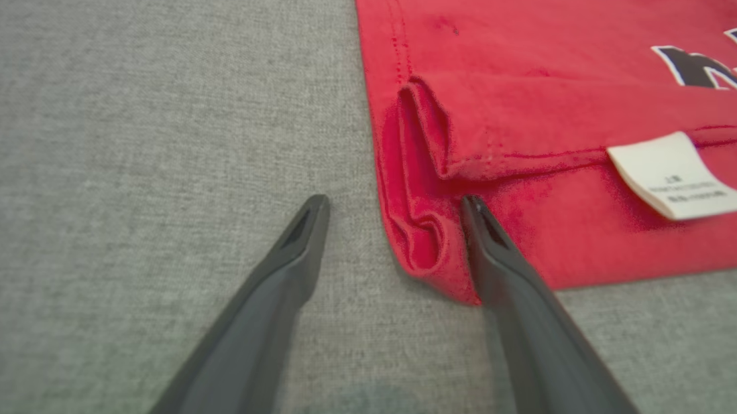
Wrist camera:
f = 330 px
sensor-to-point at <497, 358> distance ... 83 millimeters
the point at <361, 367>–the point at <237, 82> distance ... 94 millimeters
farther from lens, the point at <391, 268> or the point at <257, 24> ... the point at <257, 24>
